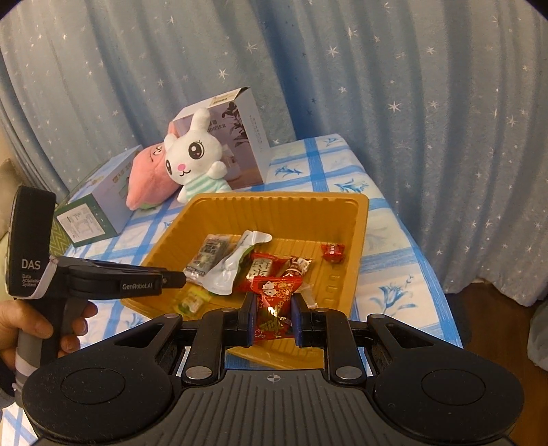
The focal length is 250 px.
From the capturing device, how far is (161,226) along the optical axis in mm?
502

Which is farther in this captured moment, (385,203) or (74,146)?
(74,146)

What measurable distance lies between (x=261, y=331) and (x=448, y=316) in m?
0.22

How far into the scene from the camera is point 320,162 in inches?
20.26

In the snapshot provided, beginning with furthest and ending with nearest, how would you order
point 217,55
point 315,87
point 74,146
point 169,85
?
point 74,146 → point 169,85 → point 315,87 → point 217,55

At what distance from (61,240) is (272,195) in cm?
129.0

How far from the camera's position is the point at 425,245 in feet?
2.38

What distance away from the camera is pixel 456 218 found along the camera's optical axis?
677mm

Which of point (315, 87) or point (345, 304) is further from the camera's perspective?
point (315, 87)

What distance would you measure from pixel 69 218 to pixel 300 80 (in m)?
0.69

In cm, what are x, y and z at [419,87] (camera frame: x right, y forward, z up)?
(33.2, 44.1, 34.0)

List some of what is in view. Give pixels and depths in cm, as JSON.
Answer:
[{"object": "red candy packet", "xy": [274, 305], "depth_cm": 13.5}, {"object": "yellow plastic tray", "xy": [356, 247], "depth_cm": 24.3}]

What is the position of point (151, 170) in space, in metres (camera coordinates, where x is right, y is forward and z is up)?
(-0.269, 0.510, 0.149)

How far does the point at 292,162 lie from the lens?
1.791 ft

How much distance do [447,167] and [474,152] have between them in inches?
4.66

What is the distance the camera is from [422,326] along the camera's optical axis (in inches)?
8.86

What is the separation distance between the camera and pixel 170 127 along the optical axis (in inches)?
18.22

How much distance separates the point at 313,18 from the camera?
1.380ft
